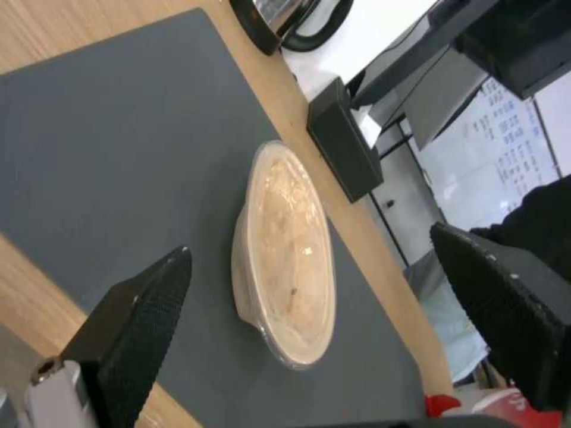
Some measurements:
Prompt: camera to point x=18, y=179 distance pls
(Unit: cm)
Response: Maybe 17.9 cm.

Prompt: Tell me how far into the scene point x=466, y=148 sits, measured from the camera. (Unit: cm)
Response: I'd say 246.2 cm.

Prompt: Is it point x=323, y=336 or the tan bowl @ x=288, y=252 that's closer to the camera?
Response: Point x=323, y=336 is closer to the camera.

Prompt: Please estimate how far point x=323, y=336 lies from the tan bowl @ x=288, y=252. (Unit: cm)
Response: approx 8.9 cm

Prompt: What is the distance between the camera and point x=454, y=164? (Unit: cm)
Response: About 254.2 cm.

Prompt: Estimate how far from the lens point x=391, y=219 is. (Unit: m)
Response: The depth is 3.006 m.

